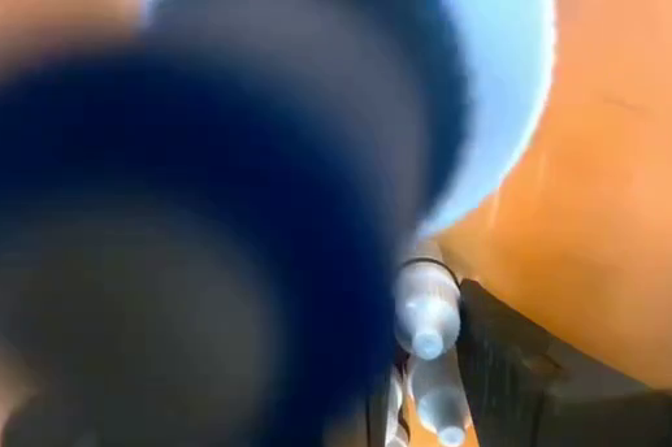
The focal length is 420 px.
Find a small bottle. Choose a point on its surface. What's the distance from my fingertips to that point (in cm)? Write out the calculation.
Where the fingertips would meet: pixel (414, 304), depth ≈ 10.9 cm
Small bottle: pixel (428, 293), depth ≈ 9.3 cm
Ahead = object depth - fingertip depth = 9.3 - 10.9 = -1.6 cm
Right of the fingertips ≈ 0.1 cm
Down from the fingertips ≈ -0.5 cm
Total distance = √(ahead² + right² + down²) = √((-1.6)² + 0.1² + (-0.5)²) = 1.7 cm
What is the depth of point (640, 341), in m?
0.106
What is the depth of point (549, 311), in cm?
11.2
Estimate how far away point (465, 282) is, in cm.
10.1
